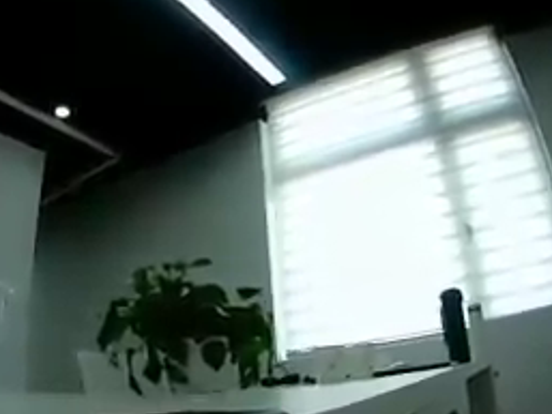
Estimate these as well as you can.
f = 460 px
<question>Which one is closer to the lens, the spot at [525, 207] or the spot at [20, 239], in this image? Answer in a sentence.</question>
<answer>It's the spot at [525, 207].</answer>
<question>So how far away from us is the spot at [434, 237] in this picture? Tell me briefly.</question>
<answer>265 centimetres or so.</answer>
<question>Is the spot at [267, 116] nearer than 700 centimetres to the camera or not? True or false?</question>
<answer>true</answer>
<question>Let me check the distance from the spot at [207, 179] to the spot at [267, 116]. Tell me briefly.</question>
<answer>Roughly 71 centimetres.</answer>
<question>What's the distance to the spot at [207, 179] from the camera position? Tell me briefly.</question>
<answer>Looks like 374 centimetres.</answer>
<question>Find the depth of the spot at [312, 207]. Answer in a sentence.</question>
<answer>It's about 318 centimetres away.</answer>
